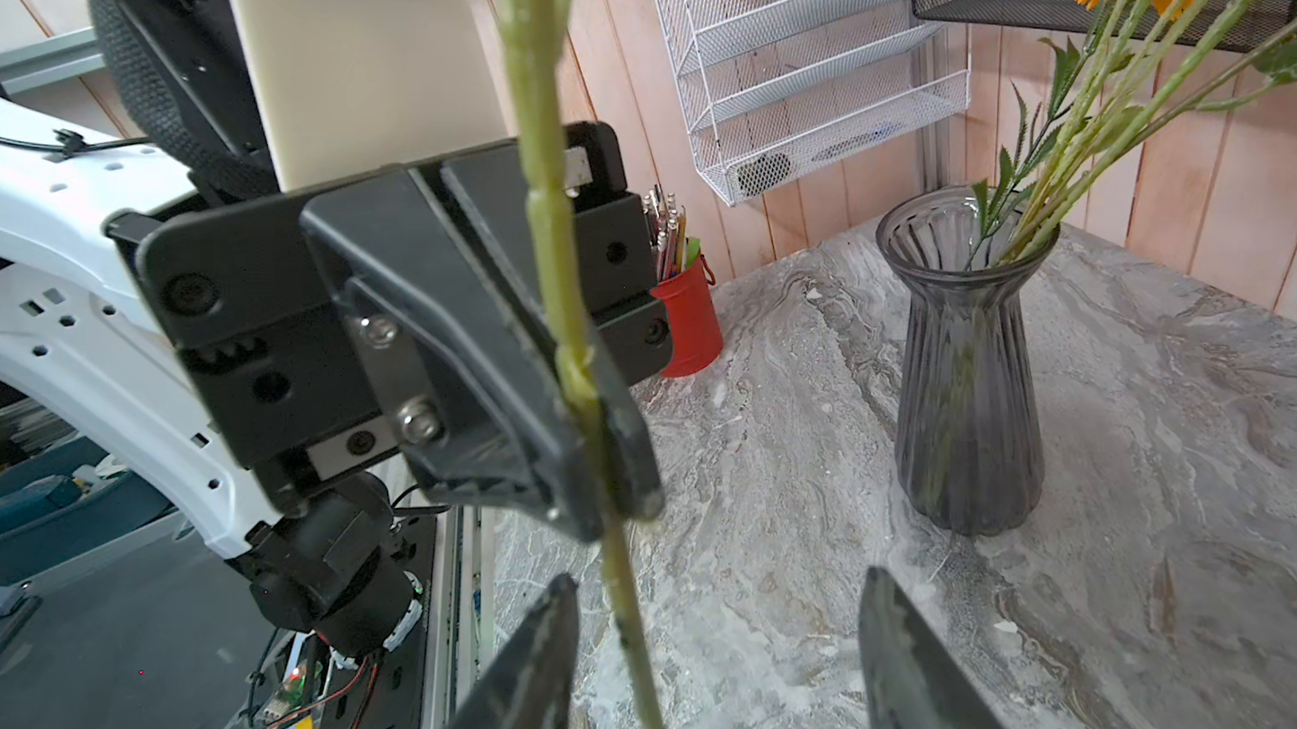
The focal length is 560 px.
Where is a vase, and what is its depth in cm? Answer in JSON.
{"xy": [970, 469], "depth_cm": 37.0}
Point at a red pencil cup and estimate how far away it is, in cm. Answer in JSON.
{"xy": [686, 292], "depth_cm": 58.4}
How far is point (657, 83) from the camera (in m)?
0.684
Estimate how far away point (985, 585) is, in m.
0.377
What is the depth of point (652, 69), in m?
0.676
